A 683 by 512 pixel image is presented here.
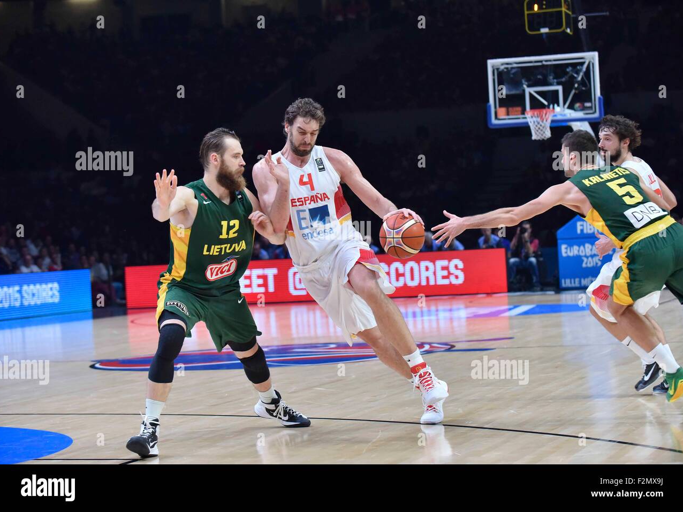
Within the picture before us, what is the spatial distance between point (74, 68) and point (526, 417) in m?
21.0

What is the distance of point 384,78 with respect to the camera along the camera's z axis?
22562 millimetres

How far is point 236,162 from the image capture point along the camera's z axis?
5024 millimetres

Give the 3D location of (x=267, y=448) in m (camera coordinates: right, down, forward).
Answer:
(-0.43, 1.12, 4.60)

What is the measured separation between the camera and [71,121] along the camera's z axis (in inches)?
894

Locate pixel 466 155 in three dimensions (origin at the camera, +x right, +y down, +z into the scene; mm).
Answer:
(3373, -2716, 21435)

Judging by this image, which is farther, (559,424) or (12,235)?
(12,235)

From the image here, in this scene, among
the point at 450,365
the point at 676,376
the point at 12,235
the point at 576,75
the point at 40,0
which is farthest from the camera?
the point at 40,0

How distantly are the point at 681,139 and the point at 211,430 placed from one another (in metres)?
17.6

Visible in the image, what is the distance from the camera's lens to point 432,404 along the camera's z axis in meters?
5.05

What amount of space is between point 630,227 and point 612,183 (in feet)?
1.00

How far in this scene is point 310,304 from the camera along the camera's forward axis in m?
16.2

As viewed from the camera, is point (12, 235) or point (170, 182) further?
point (12, 235)

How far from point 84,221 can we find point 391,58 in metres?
9.64

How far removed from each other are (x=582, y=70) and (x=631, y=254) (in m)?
11.2

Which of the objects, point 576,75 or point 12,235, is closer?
point 576,75

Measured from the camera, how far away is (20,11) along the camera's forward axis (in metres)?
23.7

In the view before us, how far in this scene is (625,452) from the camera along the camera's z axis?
402 cm

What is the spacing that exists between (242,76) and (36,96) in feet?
19.5

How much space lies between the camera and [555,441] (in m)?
4.36

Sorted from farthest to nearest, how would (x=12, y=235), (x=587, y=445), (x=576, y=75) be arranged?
1. (x=12, y=235)
2. (x=576, y=75)
3. (x=587, y=445)

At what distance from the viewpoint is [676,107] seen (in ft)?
66.6

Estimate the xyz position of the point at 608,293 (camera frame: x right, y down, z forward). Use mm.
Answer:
(1970, 277, 5862)
